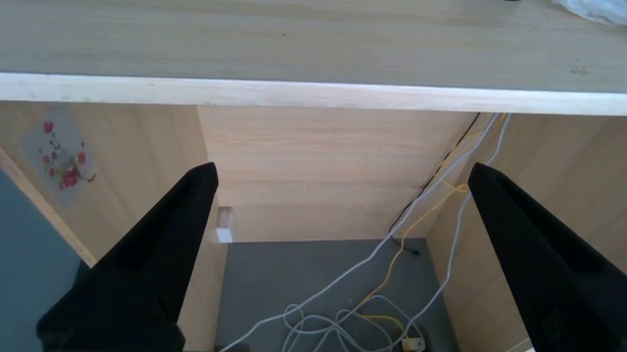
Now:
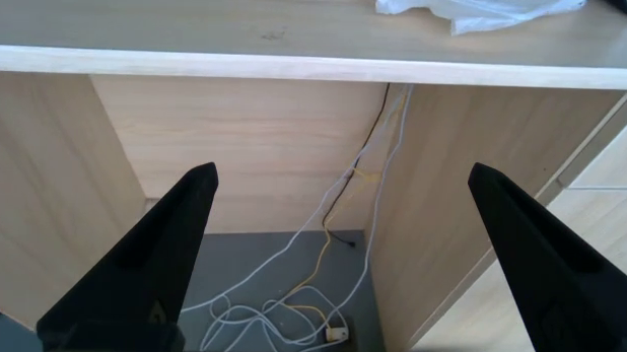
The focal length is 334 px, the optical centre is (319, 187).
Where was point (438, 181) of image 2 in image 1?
[556, 196]
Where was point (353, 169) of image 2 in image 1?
[433, 180]
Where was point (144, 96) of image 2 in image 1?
[243, 107]
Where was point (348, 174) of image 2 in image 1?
[424, 184]
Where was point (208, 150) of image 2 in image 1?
[292, 160]
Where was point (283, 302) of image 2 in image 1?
[356, 312]
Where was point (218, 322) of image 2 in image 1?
[294, 331]
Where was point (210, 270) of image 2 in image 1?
[280, 280]
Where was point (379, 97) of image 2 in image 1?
hidden
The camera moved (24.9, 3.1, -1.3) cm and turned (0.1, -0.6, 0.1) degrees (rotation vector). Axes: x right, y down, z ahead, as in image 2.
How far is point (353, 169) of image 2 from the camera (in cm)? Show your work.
In image 1: (433, 180)
Lens distortion: small
Corrected for the turn = (433, 180) rotated by (-0.1, 0.6, -0.1) degrees = (437, 180)
Shift in x = 437 - 353 = 84 px
Pixels from centre = 437 - 319 = 118 px
Depth = (focal length * move right - pixels from centre * move ahead) / shift = (334 * 24.9 - 118 * (-1.3)) / 84 = (8316.6 - (-153.4)) / 84 = 8470 / 84 = 100.8 cm
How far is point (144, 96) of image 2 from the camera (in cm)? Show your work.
In image 1: (243, 107)
Lens distortion: small
Corrected for the turn = (243, 107) rotated by (-0.1, 0.6, -0.1) degrees = (247, 108)
Shift in x = 247 - 144 = 103 px
Pixels from centre = 247 - 319 = -72 px
Depth = (focal length * move right - pixels from centre * move ahead) / shift = (334 * 24.9 - (-72) * (-1.3)) / 103 = (8316.6 - 93.6) / 103 = 8223 / 103 = 79.8 cm
